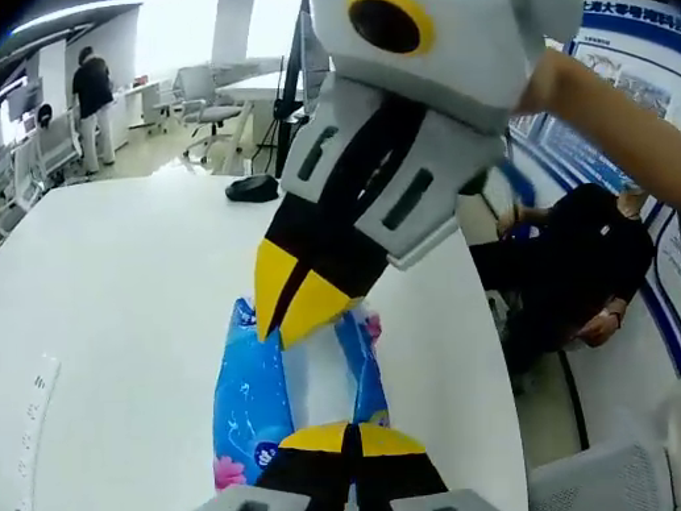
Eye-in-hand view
Q: Depth estimate for the white tabletop at (117,308), please. [inches] Round it.
A: approx. 11 inches
Q: Depth estimate for the spot at (434,386), please. [inches] Round it.
A: approx. 10 inches
Q: Depth estimate for the blue tissue pack at (265,393), please. [inches] Round it.
A: approx. 4 inches
Q: Depth estimate for the spot at (452,412), please. [inches] Round it.
A: approx. 9 inches
Q: Depth estimate for the spot at (179,219), please. [inches] Round it.
A: approx. 16 inches
Q: Depth estimate for the spot at (183,455), please. [inches] Round it.
A: approx. 7 inches
Q: What depth does the camera see the spot at (298,63) at? [inches] Round it.
A: approx. 21 inches
